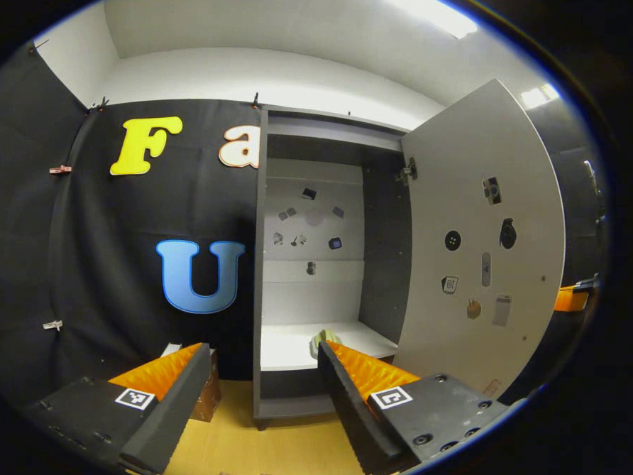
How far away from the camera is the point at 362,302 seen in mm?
758

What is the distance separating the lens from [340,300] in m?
0.75

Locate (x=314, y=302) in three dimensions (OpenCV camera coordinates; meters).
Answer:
(0.001, 0.244, 0.726)

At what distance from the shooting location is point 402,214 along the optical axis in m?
0.59

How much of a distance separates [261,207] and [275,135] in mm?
223

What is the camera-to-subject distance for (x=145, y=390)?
2.43 inches

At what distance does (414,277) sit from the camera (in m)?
0.49

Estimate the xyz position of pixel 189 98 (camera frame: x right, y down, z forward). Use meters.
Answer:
(-0.545, -0.758, 0.748)

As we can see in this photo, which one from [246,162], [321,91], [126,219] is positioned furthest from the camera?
[321,91]

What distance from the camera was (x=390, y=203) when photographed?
64.6 centimetres

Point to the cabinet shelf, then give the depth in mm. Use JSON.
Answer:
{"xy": [293, 345], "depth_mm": 518}

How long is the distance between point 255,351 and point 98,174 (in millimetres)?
926

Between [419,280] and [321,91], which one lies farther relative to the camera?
[321,91]

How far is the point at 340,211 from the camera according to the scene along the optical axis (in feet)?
2.58

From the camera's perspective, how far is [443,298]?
0.40 metres

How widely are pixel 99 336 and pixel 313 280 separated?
877mm

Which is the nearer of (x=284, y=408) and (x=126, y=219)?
(x=284, y=408)

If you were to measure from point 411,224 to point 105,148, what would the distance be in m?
1.16
